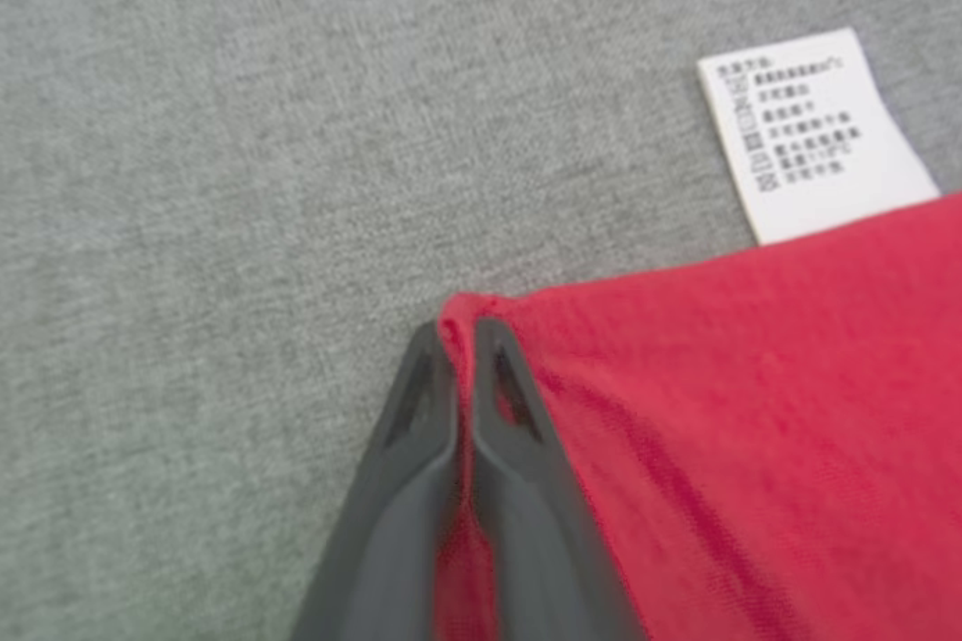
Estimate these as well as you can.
How wide is the white rectangular care label from the gripper's point of view? Answer: 2.5 cm.
depth of the white rectangular care label Answer: 9.8 cm.
